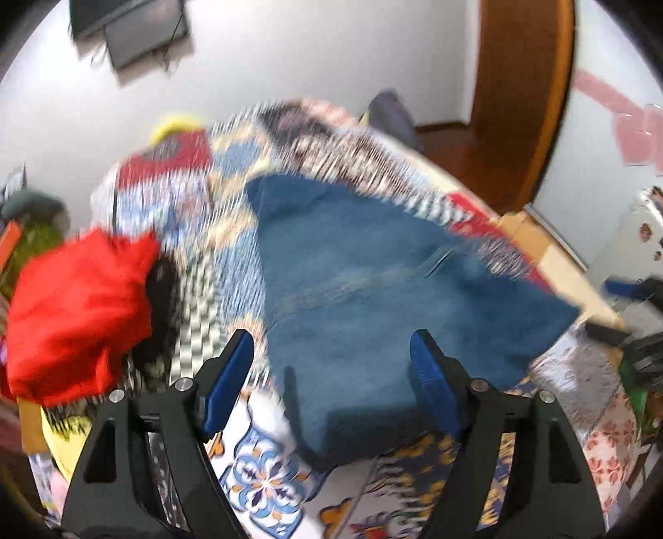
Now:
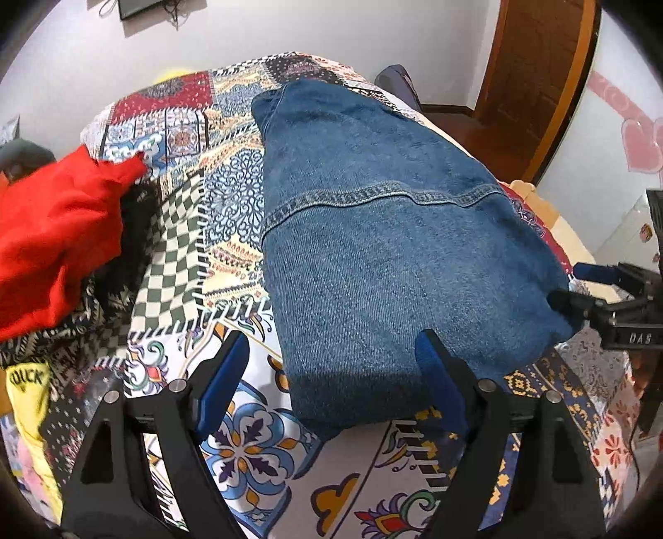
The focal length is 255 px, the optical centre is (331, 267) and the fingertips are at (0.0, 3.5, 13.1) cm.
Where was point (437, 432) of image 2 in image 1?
[413, 466]
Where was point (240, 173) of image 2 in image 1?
[245, 256]
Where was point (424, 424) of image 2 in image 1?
[403, 461]
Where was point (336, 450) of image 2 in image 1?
[335, 481]
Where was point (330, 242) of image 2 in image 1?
[311, 337]
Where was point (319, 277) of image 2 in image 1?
[307, 364]
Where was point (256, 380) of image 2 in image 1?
[275, 433]
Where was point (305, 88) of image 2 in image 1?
[281, 181]
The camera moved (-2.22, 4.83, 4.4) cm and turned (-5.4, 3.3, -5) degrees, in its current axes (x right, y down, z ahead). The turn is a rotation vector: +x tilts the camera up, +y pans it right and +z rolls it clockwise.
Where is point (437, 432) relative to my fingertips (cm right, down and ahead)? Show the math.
Match in image 1: (413, 466)
Lens distortion: large, but it mostly cancels out here
Corrected for the turn = (413, 466) rotated by (5.4, -3.3, 5) degrees = (377, 433)
Disparity in x = 377 - 437 = -60 px
Pixels from centre = 377 - 331 = 46 px
Depth = (focal length * move right - pixels from centre * move ahead) / disparity = (255 * (-2.22) - 46 * 4.4) / (-60) = (-566.1 - 202.4) / (-60) = -768.5 / (-60) = 12.8 cm
Right of the camera ≈ 6.8 cm
Down from the camera ≈ 10.6 cm
Offset = (right, down, depth) - fingertips = (6.8, 10.6, 12.8) - (0.0, 3.5, 13.1) = (6.8, 7.1, -0.3) cm
Between the fingers? no
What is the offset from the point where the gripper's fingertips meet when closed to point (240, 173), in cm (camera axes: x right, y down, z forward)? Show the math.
Match in image 1: (245, 256)
Lens distortion: too large to triangulate
Depth ≈ 25.1 cm
Right of the camera ≈ -9.8 cm
Down from the camera ≈ -10.1 cm
Offset = (right, down, depth) - fingertips = (-9.8, -10.1, 25.1) - (0.0, 3.5, 13.1) = (-9.8, -13.6, 12.0) cm
Between the fingers? no
